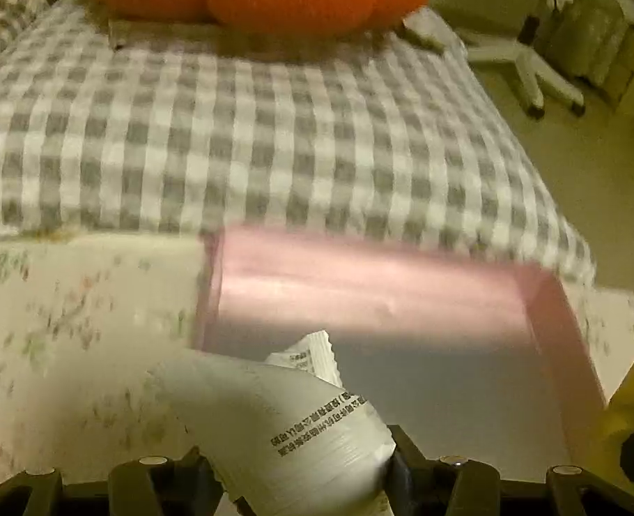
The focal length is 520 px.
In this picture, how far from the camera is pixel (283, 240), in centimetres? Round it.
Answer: Approx. 34 cm.
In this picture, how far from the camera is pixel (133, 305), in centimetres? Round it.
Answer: Approx. 32 cm.
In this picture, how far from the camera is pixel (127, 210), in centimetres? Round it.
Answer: Approx. 35 cm.
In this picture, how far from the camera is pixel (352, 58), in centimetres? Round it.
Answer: Approx. 49 cm.
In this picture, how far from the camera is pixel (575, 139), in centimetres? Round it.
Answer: Approx. 155 cm.
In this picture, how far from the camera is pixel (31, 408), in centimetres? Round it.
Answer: Approx. 25 cm.
